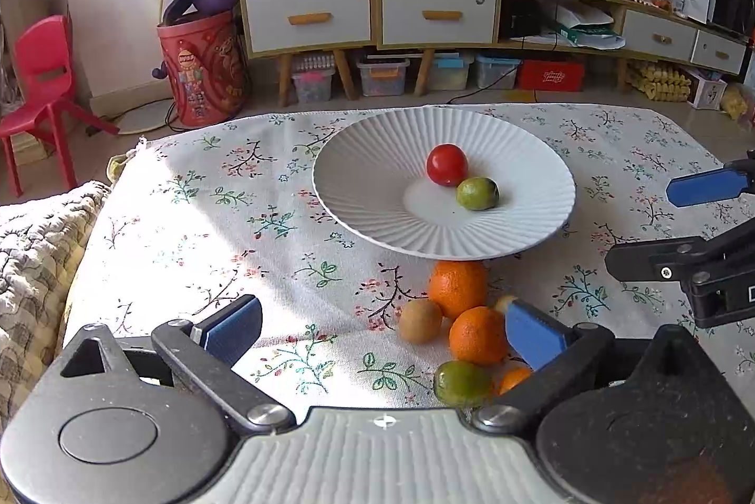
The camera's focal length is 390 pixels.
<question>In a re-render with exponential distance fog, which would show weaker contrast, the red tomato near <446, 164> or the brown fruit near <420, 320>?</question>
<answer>the red tomato</answer>
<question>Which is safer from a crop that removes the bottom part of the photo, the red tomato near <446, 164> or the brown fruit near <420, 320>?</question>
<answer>the red tomato</answer>
